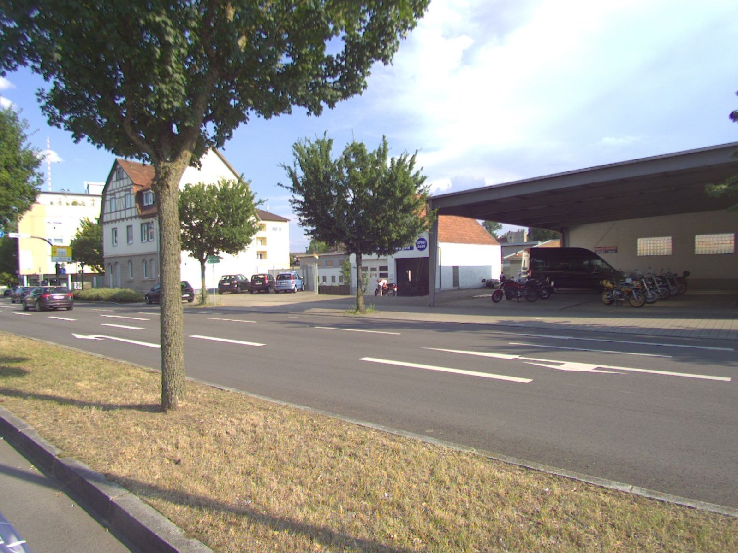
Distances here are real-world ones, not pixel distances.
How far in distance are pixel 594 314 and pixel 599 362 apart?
30.2 ft

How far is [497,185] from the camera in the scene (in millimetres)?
18750

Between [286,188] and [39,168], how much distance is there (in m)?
9.10

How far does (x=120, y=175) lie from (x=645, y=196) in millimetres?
38983

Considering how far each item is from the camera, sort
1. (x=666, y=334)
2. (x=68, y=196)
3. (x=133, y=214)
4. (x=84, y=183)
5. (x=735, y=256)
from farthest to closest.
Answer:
1. (x=84, y=183)
2. (x=68, y=196)
3. (x=133, y=214)
4. (x=735, y=256)
5. (x=666, y=334)

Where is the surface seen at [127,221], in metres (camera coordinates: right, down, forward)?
(-20.76, -4.59, 38.53)

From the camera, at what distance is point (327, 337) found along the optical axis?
469 inches

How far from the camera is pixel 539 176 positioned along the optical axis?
1775cm

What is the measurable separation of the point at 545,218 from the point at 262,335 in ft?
73.8

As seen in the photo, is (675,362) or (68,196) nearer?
(675,362)

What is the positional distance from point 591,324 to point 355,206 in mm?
9348

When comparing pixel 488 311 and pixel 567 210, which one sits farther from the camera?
pixel 567 210

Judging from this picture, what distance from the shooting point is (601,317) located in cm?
1537

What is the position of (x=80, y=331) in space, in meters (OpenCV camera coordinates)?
(-9.02, 1.68, 13.93)

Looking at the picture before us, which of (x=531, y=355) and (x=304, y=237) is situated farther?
(x=304, y=237)

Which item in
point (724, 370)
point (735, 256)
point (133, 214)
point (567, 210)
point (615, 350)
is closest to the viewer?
point (724, 370)

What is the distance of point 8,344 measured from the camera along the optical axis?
10115 mm

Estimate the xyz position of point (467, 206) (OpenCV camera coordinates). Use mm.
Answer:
(5028, -3502, 23803)

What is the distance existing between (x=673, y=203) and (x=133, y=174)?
39.2 metres

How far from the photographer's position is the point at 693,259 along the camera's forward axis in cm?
3130

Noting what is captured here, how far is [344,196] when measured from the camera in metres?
19.4

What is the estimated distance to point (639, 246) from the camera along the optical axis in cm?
3355

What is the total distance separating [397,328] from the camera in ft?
45.1
